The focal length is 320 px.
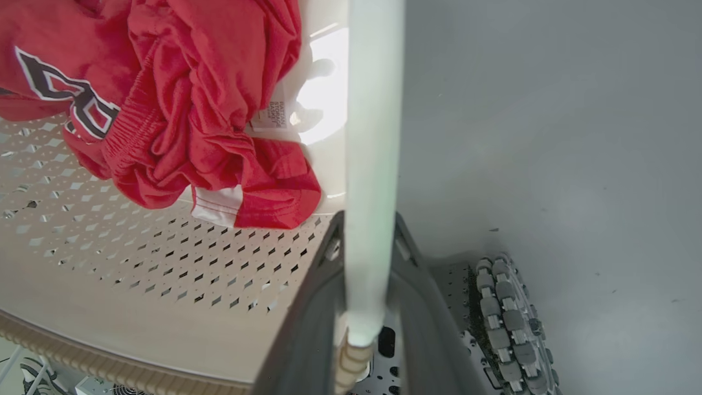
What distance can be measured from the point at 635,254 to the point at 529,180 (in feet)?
0.68

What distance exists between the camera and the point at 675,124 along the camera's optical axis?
36.8cm

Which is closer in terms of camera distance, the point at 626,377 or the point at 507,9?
the point at 507,9

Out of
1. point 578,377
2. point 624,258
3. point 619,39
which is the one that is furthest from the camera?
point 578,377

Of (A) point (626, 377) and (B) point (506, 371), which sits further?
(A) point (626, 377)

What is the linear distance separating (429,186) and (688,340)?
1.722ft

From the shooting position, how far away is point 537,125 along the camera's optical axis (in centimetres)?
41.7

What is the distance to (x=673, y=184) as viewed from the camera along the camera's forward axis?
0.40 m

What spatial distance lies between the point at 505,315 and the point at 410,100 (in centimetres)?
31.6

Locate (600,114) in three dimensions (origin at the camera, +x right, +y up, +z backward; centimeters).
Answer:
(31.8, 10.6, -38.9)

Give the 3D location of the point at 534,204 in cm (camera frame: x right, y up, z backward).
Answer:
(27.6, -1.0, -46.7)

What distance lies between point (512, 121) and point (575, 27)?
125 millimetres

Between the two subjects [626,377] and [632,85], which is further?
[626,377]

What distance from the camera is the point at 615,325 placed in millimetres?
520

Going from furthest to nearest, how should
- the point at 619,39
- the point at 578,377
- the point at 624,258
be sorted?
the point at 578,377, the point at 624,258, the point at 619,39

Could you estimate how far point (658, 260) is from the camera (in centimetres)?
45.0

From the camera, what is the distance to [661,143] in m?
0.38

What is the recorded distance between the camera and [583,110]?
393 mm

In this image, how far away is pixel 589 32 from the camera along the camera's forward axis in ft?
1.16

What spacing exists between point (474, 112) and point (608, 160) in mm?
191

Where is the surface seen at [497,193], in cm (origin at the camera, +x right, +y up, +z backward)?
(22.2, 0.7, -47.5)

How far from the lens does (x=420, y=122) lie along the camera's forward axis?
0.46 metres

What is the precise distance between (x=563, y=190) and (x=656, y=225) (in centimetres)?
14.4
